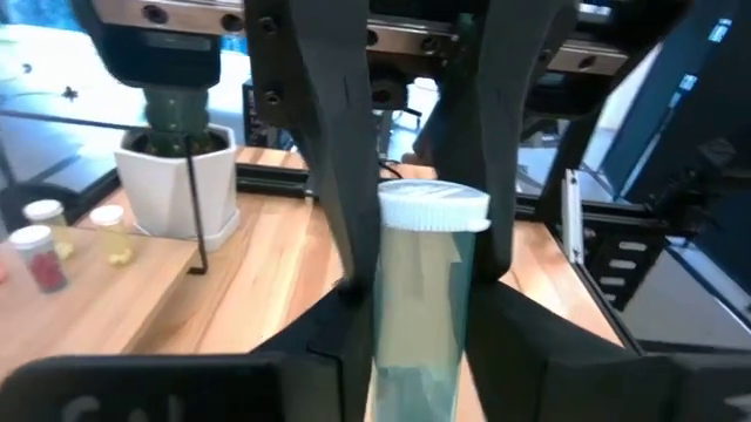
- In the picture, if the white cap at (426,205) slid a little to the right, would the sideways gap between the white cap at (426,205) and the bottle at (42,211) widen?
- Yes
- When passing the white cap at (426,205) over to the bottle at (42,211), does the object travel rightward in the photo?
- No
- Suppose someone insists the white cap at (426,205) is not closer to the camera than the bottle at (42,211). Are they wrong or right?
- Wrong
